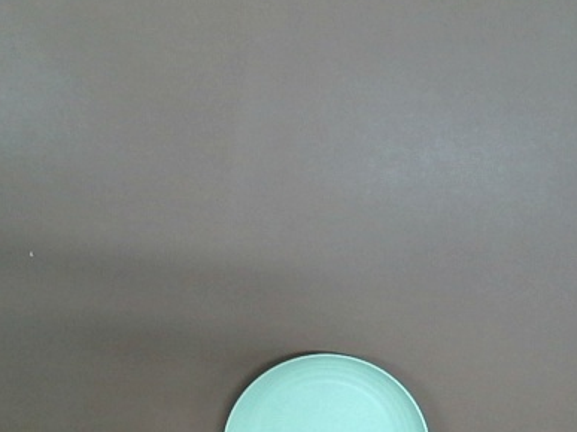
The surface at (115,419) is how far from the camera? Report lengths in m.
Its depth is about 0.638 m.
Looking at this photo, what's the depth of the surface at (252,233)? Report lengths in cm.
About 61.7 cm.
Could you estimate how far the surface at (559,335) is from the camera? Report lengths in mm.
It's 586 mm away.
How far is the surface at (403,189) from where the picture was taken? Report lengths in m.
The depth is 0.600 m.
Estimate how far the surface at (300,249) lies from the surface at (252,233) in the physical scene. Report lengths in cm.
Best guess: 5.3 cm.
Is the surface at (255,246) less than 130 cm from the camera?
yes
